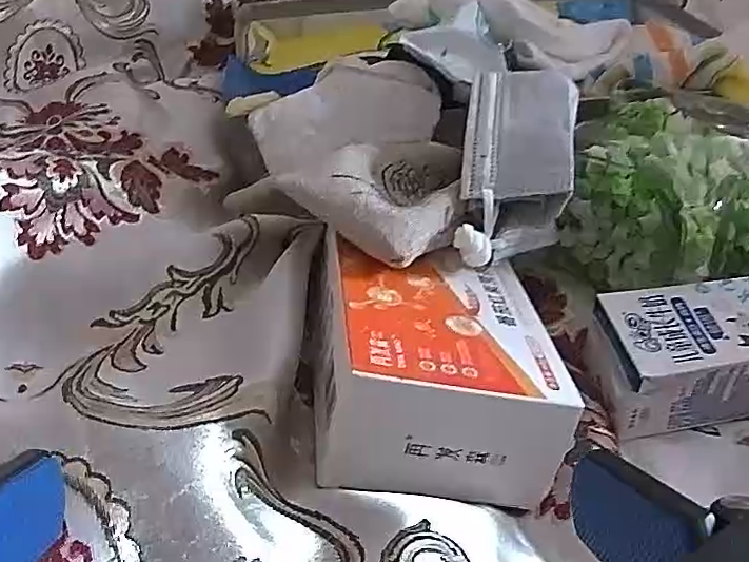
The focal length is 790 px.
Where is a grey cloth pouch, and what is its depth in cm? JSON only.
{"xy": [363, 163], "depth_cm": 32.5}
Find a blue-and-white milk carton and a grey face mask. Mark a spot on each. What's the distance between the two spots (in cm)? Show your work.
Blue-and-white milk carton: pixel (717, 354), depth ≈ 28.0 cm
Grey face mask: pixel (519, 163), depth ≈ 30.5 cm
Offset in the image plane ≈ 10.8 cm
Depth offset = 30.5 - 28.0 = 2.5 cm
Total distance = √(offset in the image plane² + depth offset²) = √(10.8² + 2.5²) = 11.1 cm
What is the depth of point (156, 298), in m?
0.319
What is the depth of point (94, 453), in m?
0.212
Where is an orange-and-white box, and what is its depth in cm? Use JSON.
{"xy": [435, 375], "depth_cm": 22.9}
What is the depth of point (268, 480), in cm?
23.5
